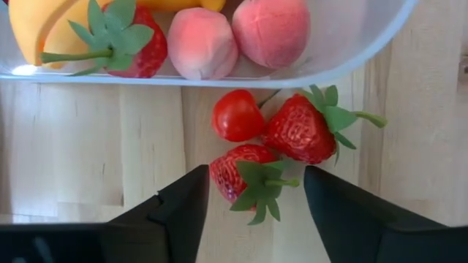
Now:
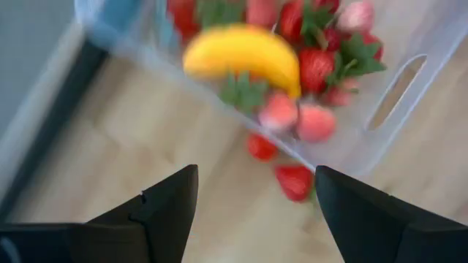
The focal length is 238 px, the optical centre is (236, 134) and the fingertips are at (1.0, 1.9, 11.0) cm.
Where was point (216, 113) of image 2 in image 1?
[134, 88]
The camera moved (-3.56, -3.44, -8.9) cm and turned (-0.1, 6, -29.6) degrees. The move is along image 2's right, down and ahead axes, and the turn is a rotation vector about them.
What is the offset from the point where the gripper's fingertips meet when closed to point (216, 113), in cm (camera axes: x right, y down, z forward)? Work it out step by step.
In image 1: (134, 88)
Lens distortion: small
Corrected for the turn = (134, 88) rotated by (0.1, -6, 29.6) degrees = (143, 33)
Disparity in y = 33 - 113 = -80 px
Pixels from centre = 33 - 134 = -101 px
Depth = (focal length * move down - pixels from centre * move ahead) / disparity = (238 * (-3.44) - (-101) * (-8.9)) / (-80) = (-818.72 - 898.9) / (-80) = -1717.62 / (-80) = 21.5 cm
Right of the camera = (x - centre x) * depth / focal length = (216 - 236) * 21.5 / 238 = -1.8 cm
Down from the camera = (y - centre y) * depth / focal length = (113 - 134) * 21.5 / 238 = -1.9 cm
Offset = (right, down, depth) - fingertips = (-1.8, -1.9, 21.5) - (1.0, 1.9, 11.0) = (-2.8, -3.8, 10.5) cm
Between the fingers? no
